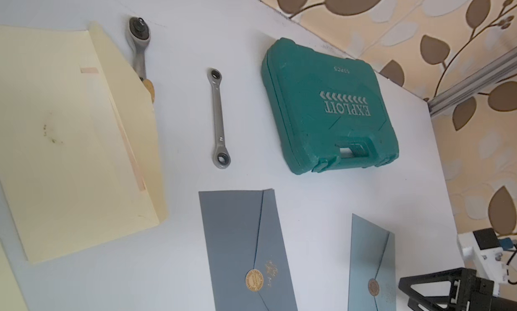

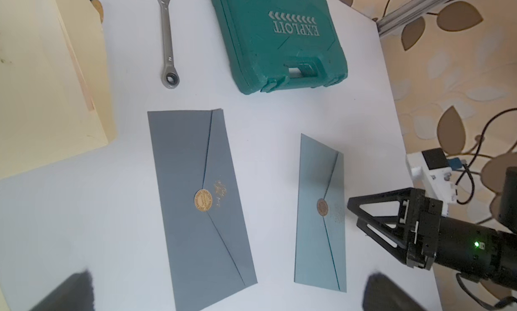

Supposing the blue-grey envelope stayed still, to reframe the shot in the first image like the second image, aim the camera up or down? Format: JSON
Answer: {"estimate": "down"}
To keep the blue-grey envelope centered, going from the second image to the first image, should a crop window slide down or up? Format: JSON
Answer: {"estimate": "down"}
